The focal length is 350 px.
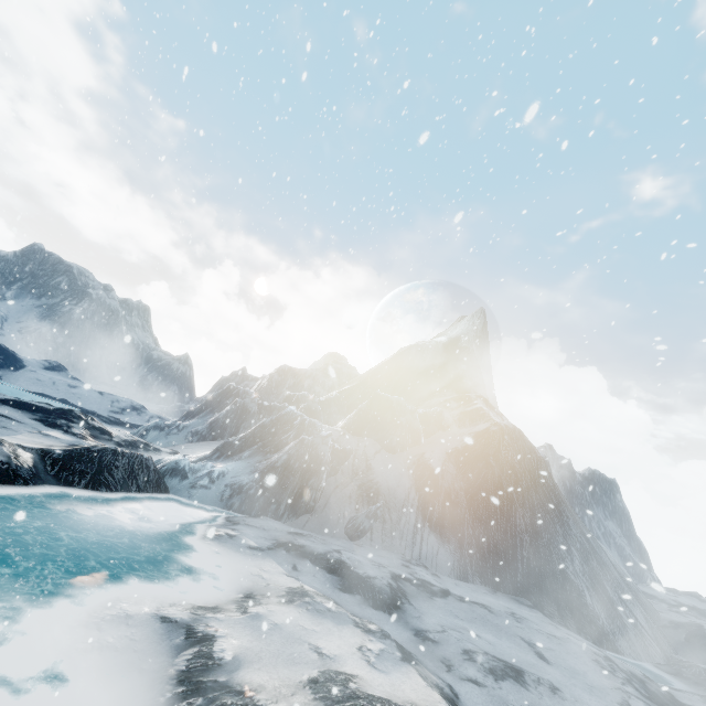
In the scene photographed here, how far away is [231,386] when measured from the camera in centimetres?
3591

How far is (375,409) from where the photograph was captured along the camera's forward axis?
28.2m

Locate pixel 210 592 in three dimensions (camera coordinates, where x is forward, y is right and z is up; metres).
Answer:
(7.84, -3.17, -5.33)

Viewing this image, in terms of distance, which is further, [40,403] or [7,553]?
[40,403]

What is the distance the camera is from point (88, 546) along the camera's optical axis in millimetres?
8531

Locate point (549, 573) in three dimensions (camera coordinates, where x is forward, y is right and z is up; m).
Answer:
(18.56, 10.35, -11.57)

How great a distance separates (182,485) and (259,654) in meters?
12.3

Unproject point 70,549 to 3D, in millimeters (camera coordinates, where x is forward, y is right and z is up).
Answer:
(8039, -6444, -4484)

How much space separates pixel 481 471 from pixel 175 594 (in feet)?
65.4

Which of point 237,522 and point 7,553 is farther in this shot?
point 237,522

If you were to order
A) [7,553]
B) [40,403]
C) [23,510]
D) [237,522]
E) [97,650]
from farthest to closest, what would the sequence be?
[40,403] → [237,522] → [23,510] → [7,553] → [97,650]

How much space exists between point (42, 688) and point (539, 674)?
10.9 metres

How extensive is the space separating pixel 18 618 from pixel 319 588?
22.0 feet

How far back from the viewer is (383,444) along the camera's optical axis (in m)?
25.9

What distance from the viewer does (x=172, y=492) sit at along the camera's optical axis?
1556 centimetres

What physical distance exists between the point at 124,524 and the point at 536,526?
20.7 metres

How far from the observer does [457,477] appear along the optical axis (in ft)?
75.0

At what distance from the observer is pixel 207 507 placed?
1565 centimetres

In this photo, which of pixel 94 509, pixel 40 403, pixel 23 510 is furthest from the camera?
pixel 40 403

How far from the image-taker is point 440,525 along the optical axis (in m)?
19.7

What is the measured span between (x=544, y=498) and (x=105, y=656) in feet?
80.1

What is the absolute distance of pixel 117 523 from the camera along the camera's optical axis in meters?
10.7

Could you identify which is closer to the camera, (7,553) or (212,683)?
(212,683)
